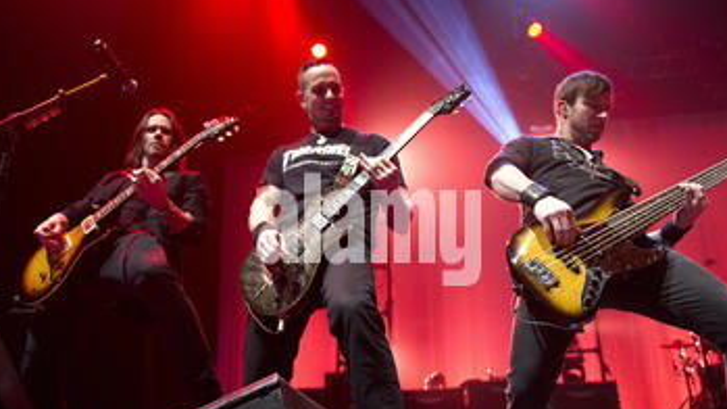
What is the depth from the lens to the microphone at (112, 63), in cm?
349.6
